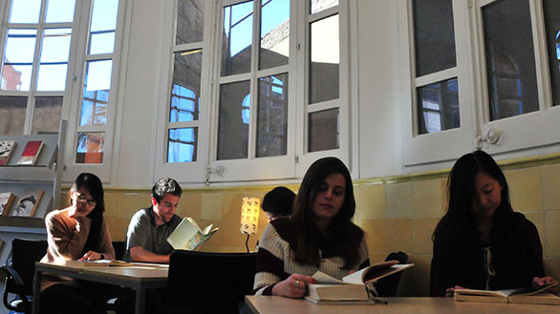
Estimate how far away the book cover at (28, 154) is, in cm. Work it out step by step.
Edge pixels: (17, 164), (43, 141)
Physical size ≈ 28.8 cm
Apparent size = √((43 − 17)² + (164 − 141)²) = 35 px
Focal length ≈ 470 px
Distance = focal length × physical size ÷ apparent size = 470 × 28.8 ÷ 35 = 386.7 cm
